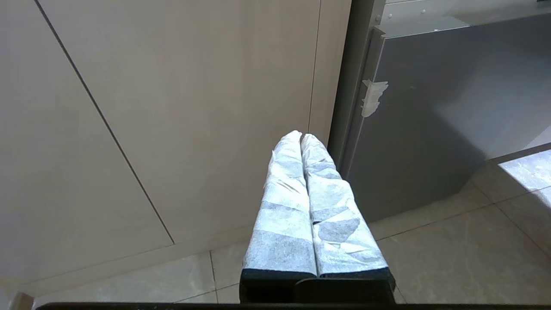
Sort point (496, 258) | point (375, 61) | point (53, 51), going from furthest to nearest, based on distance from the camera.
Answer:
point (496, 258) → point (375, 61) → point (53, 51)

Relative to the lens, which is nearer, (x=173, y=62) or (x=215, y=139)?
(x=173, y=62)

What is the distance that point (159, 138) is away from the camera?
0.614 m

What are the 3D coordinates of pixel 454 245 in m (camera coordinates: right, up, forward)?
(0.693, -0.336, 1.081)

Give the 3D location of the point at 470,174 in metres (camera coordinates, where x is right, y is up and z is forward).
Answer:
(0.775, -0.064, 1.108)

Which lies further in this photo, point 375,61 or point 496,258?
point 496,258

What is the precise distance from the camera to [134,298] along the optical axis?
0.940 meters

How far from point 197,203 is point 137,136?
0.972 feet

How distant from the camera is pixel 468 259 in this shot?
1.042m

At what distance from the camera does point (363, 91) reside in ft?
2.113

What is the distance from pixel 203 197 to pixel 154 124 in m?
0.290

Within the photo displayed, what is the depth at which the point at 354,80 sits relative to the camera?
664 mm

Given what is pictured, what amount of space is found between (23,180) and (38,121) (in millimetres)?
163

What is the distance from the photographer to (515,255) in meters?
1.049

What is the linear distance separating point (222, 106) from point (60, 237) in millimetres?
563

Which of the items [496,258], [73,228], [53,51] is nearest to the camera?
[53,51]

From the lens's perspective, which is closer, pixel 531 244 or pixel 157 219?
pixel 157 219

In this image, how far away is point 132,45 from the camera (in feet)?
1.532

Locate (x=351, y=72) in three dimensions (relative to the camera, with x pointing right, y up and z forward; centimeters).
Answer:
(18.2, 20.4, 66.7)

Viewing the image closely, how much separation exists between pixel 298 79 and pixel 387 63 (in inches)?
7.33

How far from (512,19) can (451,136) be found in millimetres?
347

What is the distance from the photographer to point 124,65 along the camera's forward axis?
484mm

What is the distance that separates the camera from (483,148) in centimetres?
97.3
